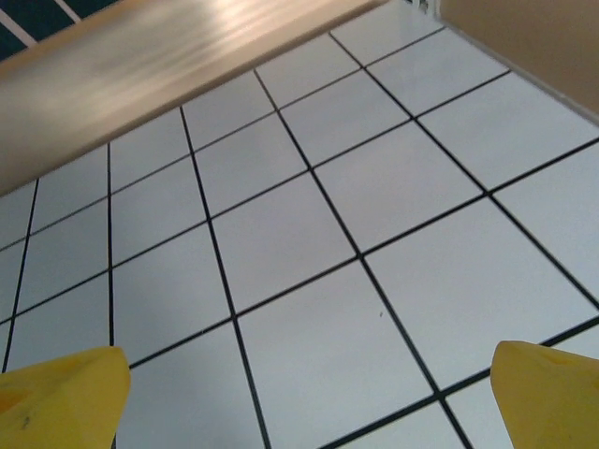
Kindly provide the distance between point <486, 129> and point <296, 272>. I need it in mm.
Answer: 188 millimetres
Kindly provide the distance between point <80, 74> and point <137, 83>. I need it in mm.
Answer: 61 millimetres
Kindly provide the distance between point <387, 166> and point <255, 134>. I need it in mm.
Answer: 145 millimetres
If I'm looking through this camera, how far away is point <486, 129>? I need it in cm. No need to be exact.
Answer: 29 centimetres
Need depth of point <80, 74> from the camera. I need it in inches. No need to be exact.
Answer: 17 inches
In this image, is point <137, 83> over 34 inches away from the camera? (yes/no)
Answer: No
